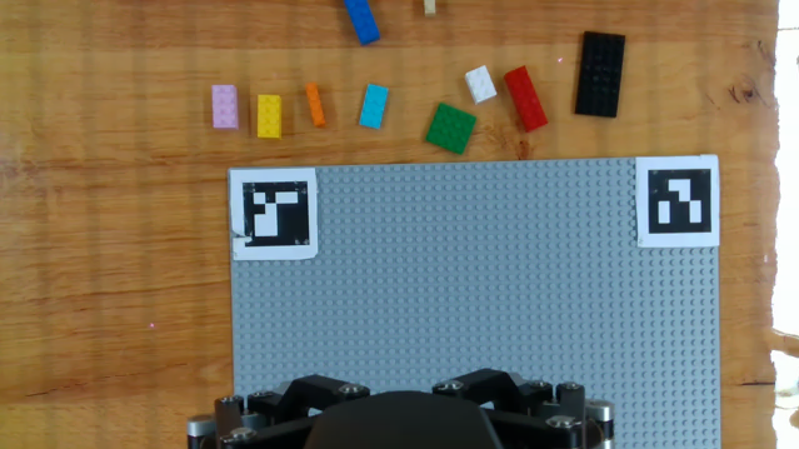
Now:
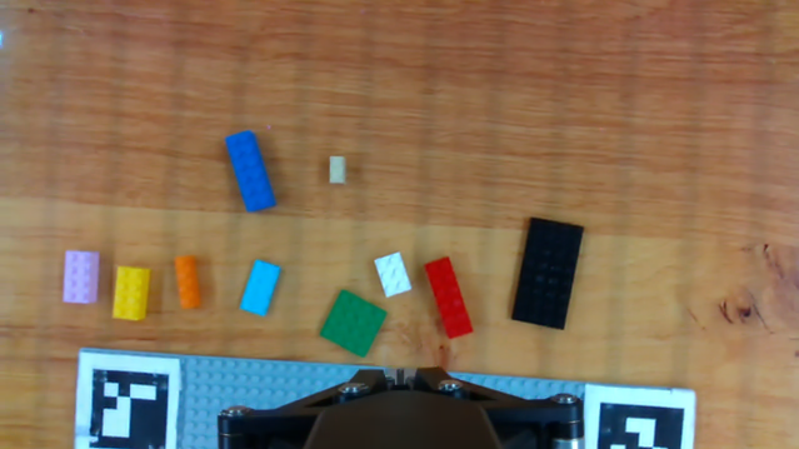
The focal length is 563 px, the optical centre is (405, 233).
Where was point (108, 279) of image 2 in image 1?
[246, 109]
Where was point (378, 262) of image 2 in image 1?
[468, 74]
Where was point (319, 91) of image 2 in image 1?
out of view
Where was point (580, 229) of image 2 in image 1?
[623, 38]
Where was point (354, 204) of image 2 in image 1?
[443, 33]
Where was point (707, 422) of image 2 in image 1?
[727, 179]
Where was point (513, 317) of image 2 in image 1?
[576, 112]
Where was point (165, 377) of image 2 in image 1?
[304, 183]
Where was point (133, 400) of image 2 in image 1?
[278, 205]
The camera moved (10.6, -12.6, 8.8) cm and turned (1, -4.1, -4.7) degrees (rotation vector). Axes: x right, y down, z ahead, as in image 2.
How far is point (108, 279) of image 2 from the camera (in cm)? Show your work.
Same point in image 1: (246, 109)
Lens distortion: small
Corrected for the turn = (246, 109) rotated by (-1, 4.1, 4.7) degrees = (299, 111)
Parallax in x = 299 - 108 = 191 px
Pixels from centre = 299 - 405 = -106 px
Depth = (focal length * move right - pixels from centre * move ahead) / parallax = (563 * 10.6 - (-106) * 8.8) / 191 = (5967.8 - (-932.8)) / 191 = 6900.6 / 191 = 36.1 cm
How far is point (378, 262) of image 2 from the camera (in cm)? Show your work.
Same point in image 1: (468, 74)
Lens distortion: small
Corrected for the turn = (468, 74) rotated by (-1, 4.1, 4.7) degrees = (521, 90)
Parallax in y = 90 - 262 = -172 px
Pixels from centre = 90 - 233 = -143 px
Depth = (focal length * move down - pixels from centre * move ahead) / parallax = (563 * (-12.6) - (-143) * 8.8) / (-172) = (-7093.8 - (-1258.4)) / (-172) = -5835.4 / (-172) = 33.9 cm
